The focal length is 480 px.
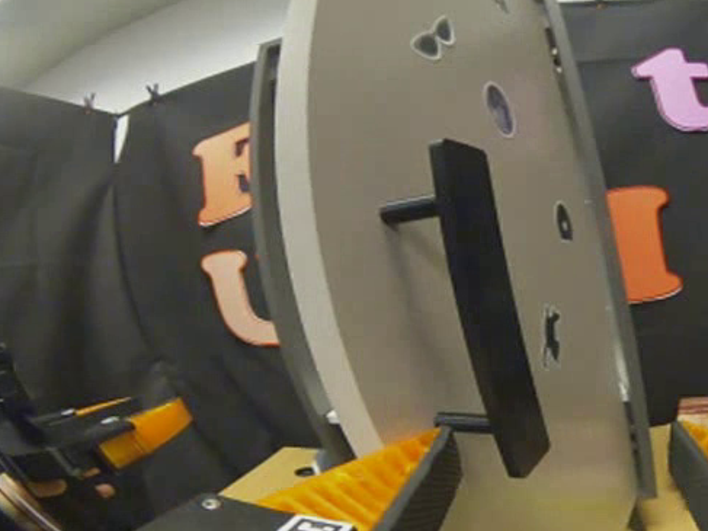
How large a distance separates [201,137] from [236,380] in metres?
0.597

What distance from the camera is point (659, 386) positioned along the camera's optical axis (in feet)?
2.661

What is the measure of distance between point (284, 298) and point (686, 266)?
0.837m

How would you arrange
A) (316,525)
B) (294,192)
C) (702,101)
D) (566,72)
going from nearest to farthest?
(316,525) → (294,192) → (566,72) → (702,101)

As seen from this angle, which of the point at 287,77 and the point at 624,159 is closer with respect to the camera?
the point at 287,77

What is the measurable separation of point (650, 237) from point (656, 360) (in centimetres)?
31.4

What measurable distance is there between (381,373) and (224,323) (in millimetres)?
920

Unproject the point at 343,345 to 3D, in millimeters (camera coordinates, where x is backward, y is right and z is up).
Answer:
(-130, -4, -25)

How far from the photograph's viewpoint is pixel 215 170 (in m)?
0.981

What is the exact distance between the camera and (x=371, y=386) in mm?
133

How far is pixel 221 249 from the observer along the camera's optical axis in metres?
0.992

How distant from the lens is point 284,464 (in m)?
0.931

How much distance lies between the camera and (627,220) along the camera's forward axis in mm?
874

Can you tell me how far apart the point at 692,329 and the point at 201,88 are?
1.298m

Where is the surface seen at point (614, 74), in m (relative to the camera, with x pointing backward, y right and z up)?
(-0.923, 0.599, 0.549)

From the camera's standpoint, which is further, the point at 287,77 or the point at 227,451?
the point at 227,451

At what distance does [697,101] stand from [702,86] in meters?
0.054

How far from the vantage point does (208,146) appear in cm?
98.8

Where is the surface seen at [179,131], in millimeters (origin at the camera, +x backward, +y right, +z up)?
(-1014, -442, 332)

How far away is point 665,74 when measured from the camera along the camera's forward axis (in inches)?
33.80

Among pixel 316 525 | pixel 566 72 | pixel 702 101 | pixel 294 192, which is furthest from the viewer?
pixel 702 101

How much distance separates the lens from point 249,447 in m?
1.005
